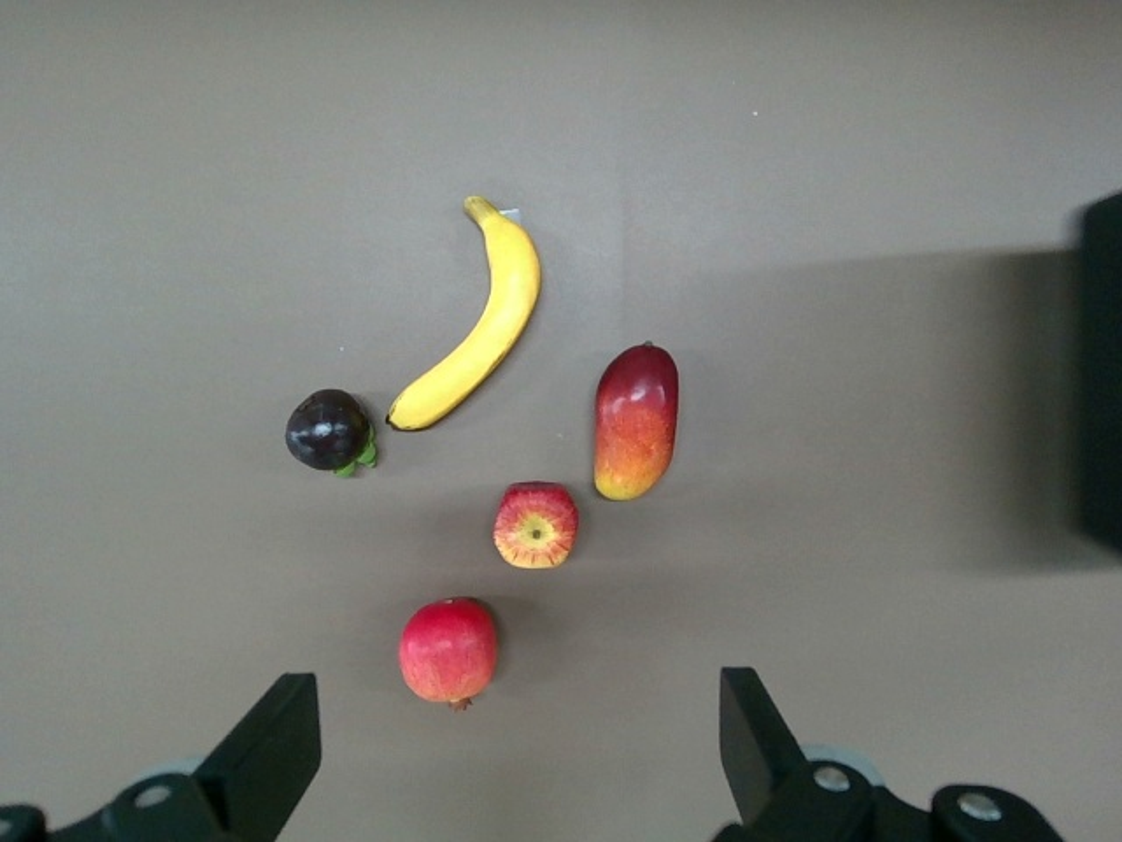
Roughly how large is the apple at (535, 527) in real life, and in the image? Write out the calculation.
Physical span ≈ 6.4 cm
Edge pixels: (535, 481), (535, 567)
Span in pixels = 567 − 481 = 86 px
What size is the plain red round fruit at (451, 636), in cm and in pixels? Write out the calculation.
Physical span ≈ 7.9 cm
Edge pixels: (435, 701), (461, 597)
Span in pixels = √((461 − 435)² + (701 − 597)²) = 107 px
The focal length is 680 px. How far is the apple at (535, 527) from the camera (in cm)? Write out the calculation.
Depth = focal length × physical span / span in pixels = 680 × 6.4 / 86 = 50.6 cm
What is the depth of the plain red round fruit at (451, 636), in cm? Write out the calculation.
Depth = focal length × physical span / span in pixels = 680 × 7.9 / 107 = 50.2 cm
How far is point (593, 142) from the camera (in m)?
0.53
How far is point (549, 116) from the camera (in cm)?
52.5
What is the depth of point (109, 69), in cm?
51.7
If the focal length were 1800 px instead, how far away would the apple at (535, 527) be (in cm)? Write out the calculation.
Depth = focal length × physical span / span in pixels = 1800 × 6.4 / 86 = 134.0 cm
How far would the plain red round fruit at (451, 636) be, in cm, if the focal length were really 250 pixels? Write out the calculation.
Depth = focal length × physical span / span in pixels = 250 × 7.9 / 107 = 18.5 cm
